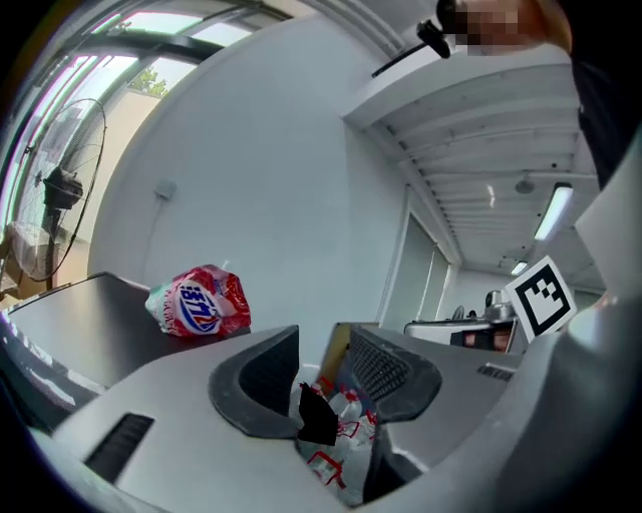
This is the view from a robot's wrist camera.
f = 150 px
distance camera to pixel (403, 160) = 140 centimeters.
true distance pixel (341, 134) to pixel (336, 306) = 144 centimeters.
distance camera to pixel (260, 195) = 81 centimeters.
deeper of pixel (384, 259) and pixel (317, 225) = Pixel (384, 259).
